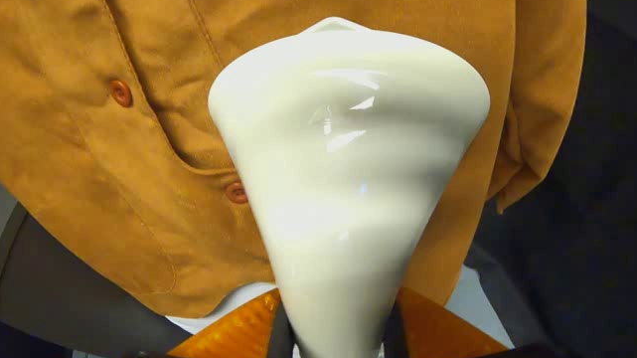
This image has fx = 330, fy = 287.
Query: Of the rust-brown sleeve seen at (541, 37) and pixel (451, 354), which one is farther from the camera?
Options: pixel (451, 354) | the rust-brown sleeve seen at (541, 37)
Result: the rust-brown sleeve seen at (541, 37)
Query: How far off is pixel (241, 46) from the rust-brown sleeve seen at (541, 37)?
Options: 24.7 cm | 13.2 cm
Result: 13.2 cm
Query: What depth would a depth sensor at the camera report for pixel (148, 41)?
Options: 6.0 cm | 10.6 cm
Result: 10.6 cm
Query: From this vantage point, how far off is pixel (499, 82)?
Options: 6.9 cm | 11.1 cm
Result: 11.1 cm
